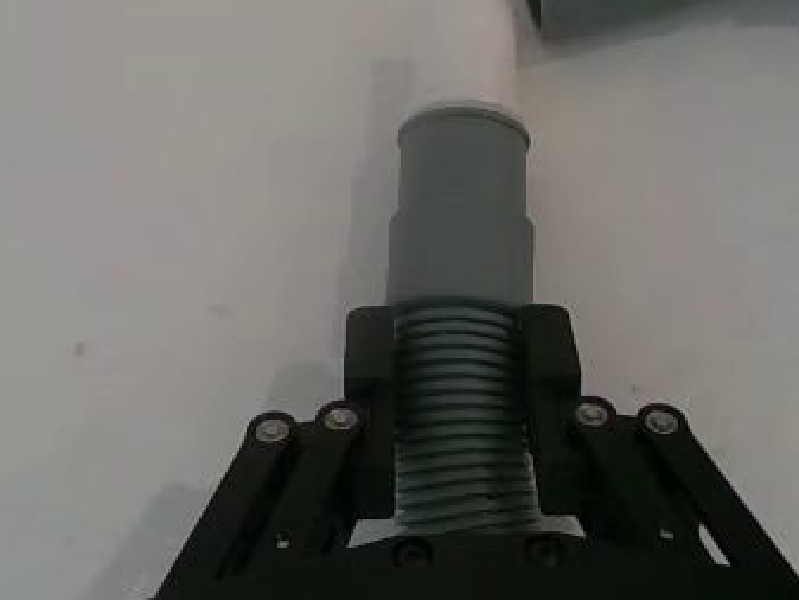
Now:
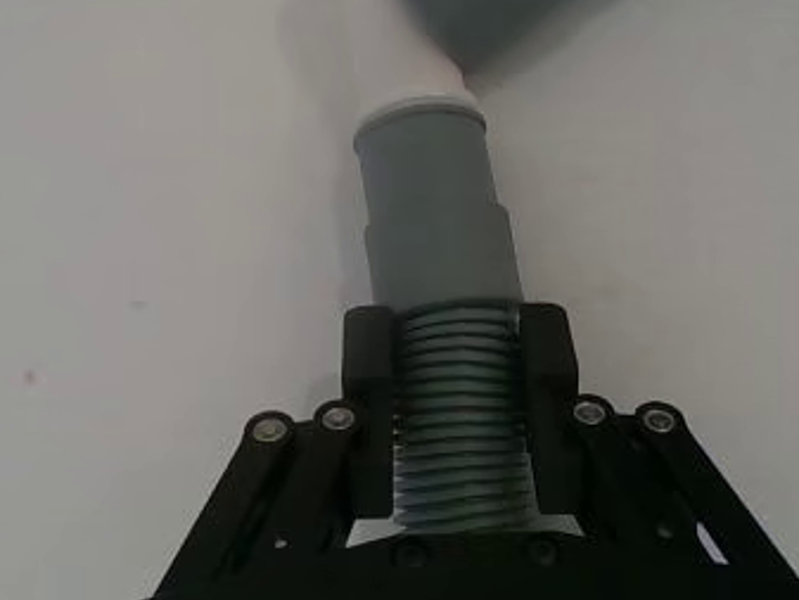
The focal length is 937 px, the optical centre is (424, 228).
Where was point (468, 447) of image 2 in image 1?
moved
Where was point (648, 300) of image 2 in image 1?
[768, 473]
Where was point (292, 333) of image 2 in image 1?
hidden
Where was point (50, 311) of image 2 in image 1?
[125, 284]
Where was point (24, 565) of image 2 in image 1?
[18, 541]
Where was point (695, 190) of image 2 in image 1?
out of view
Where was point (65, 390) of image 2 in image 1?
[117, 370]
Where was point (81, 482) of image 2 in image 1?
[107, 472]
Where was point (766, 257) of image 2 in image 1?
out of view
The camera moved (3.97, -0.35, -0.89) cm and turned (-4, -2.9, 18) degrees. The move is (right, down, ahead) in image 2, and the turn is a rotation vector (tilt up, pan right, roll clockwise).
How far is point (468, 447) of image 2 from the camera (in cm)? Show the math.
In image 1: it moved, so can't triangulate
Depth by eye ≈ 15.8 cm
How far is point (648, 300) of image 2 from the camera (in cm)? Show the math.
In image 1: (768, 473)
Lens distortion: small
Corrected for the turn = (768, 473) rotated by (4, 2.9, -18) degrees = (868, 284)
Disparity in x = 868 - 648 = 220 px
Pixels from centre = 868 - 424 = 444 px
Depth = (focal length × move right - pixels from centre × move ahead) / disparity = (937 × 3.97 - 444 × (-0.89)) / 220 = (3719.89 - (-395.16)) / 220 = 4115.05 / 220 = 18.7 cm
